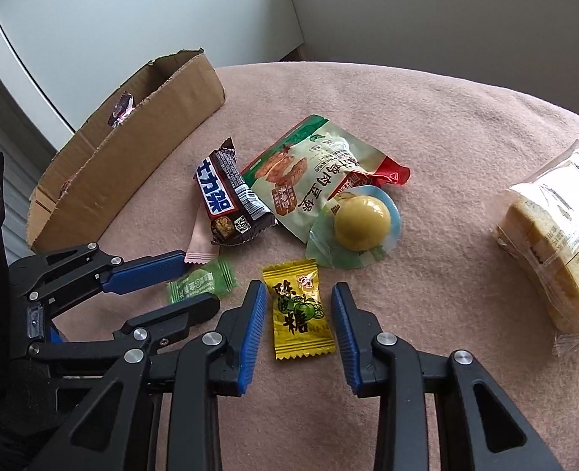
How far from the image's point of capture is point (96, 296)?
17.6 centimetres

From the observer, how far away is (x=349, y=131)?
0.571 feet

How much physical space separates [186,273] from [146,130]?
0.135 m

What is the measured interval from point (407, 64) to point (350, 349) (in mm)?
683

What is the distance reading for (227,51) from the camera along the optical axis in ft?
1.479

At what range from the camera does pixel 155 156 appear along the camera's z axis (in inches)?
8.53

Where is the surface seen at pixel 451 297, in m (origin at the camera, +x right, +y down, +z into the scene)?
(0.078, 0.031, 0.106)

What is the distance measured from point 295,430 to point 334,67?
29.4 centimetres

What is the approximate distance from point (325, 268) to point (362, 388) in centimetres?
7.4

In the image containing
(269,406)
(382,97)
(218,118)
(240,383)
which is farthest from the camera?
(218,118)

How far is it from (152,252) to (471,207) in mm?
215

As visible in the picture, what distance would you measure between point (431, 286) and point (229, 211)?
0.389 feet

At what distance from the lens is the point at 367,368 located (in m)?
0.070

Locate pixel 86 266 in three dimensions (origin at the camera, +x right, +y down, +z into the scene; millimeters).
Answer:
(-125, 21, 125)

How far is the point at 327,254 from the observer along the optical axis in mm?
134

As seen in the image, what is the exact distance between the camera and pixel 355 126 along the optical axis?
17.5 cm

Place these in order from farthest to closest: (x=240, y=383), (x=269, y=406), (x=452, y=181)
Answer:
(x=452, y=181), (x=269, y=406), (x=240, y=383)

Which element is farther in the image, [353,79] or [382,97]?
[353,79]

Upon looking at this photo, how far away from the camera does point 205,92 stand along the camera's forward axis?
0.720ft

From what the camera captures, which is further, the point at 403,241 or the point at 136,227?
the point at 136,227

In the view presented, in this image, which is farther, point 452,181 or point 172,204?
point 172,204

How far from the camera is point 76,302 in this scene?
0.114 meters

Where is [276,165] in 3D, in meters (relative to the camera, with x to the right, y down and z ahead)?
(-0.008, -0.045, 0.167)
